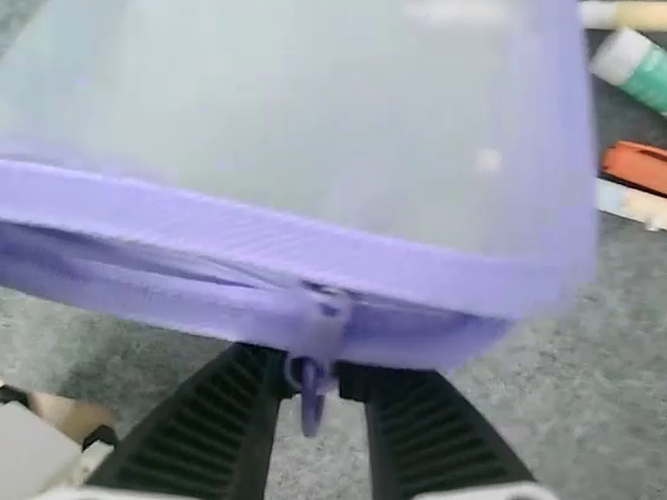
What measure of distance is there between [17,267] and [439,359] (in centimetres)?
7.9

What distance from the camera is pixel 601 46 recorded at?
218mm

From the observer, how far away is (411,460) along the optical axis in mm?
88

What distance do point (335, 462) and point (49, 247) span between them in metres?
0.193

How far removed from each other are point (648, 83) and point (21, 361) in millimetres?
306

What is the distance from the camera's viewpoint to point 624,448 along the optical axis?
0.768 ft

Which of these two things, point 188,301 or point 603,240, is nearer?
point 188,301

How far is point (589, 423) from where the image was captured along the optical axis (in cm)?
23.5

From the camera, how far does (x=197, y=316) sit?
97 millimetres

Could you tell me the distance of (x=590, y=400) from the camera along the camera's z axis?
0.768 ft

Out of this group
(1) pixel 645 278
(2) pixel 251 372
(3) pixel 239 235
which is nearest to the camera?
(3) pixel 239 235

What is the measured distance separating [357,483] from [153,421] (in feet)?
0.621

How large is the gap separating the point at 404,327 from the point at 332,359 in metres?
0.015

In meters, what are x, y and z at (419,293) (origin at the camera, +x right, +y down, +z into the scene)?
(0.013, 0.007, 0.084)

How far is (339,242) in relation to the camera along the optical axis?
0.084 m

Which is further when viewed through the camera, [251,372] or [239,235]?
[251,372]

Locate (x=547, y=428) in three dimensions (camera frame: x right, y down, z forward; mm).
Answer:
(96, 80, 238)

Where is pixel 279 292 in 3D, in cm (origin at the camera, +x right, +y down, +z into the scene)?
(-0.9, 0.8, 9.5)

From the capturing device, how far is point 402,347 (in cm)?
10.0

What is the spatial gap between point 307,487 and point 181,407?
0.611 ft

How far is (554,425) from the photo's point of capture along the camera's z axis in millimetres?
238

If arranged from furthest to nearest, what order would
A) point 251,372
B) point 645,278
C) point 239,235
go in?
point 645,278
point 251,372
point 239,235

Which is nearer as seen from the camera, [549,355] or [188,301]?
[188,301]
